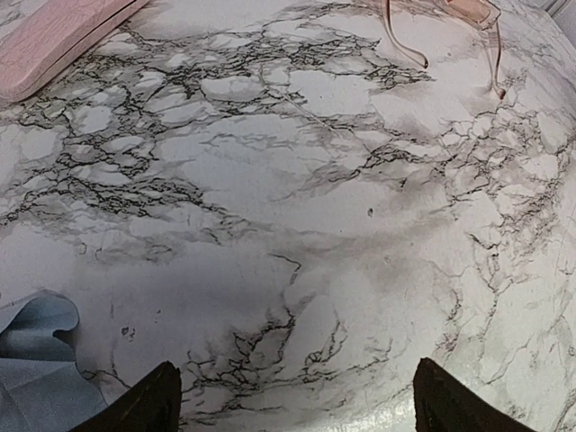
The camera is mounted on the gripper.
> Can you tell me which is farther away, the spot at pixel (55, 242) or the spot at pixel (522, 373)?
It would be the spot at pixel (522, 373).
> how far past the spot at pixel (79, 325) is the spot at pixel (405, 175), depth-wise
The spot at pixel (405, 175) is 5.8 centimetres farther back.
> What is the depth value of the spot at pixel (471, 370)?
The camera is 15.0 centimetres from the spot at pixel (471, 370).
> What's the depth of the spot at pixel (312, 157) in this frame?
I'd say 17.3 centimetres.
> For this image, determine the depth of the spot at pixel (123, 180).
The depth is 15.0 centimetres.
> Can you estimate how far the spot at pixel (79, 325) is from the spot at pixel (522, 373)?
It comes to 27.9 centimetres.
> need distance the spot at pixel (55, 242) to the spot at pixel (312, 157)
Just about 15.6 centimetres.
